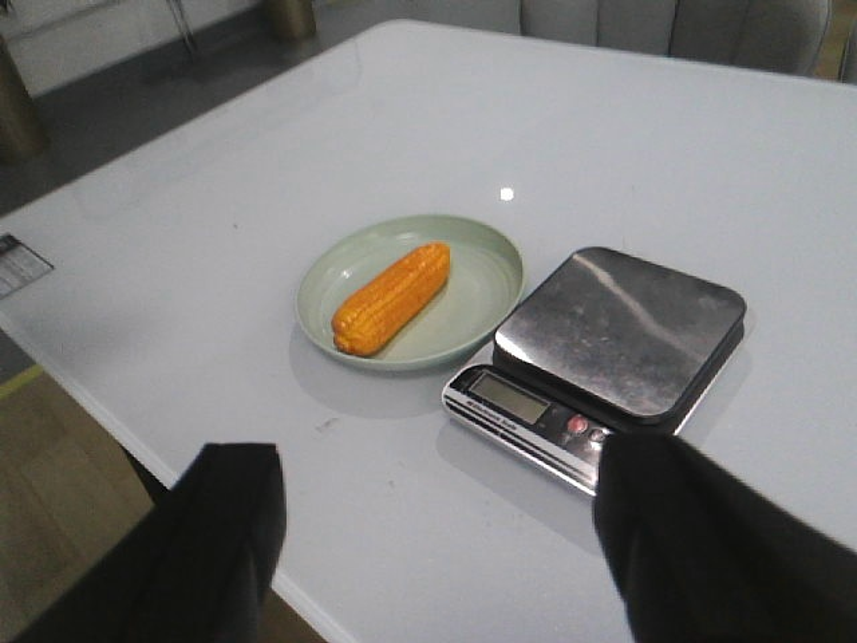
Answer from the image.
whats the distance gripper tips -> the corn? roughly 394 millimeters
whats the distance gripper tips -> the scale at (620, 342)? roughly 361 millimeters
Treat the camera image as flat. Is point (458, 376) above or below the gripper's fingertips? above
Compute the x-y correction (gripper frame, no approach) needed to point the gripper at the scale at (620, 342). right: 129 millimeters, down: 111 millimeters
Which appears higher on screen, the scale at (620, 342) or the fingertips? the scale at (620, 342)
